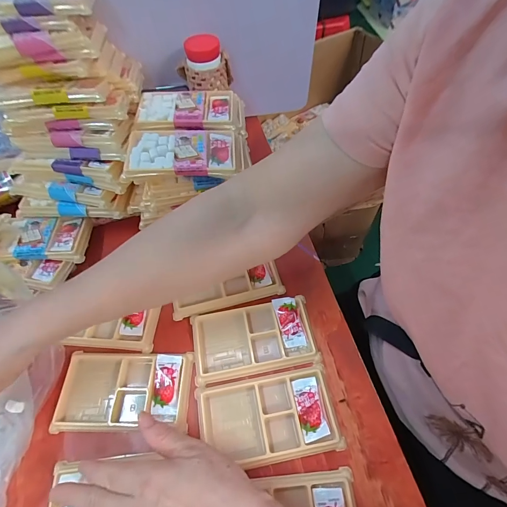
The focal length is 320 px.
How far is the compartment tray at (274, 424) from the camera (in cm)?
32.3
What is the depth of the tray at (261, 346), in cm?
36.5
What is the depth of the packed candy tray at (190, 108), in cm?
44.0
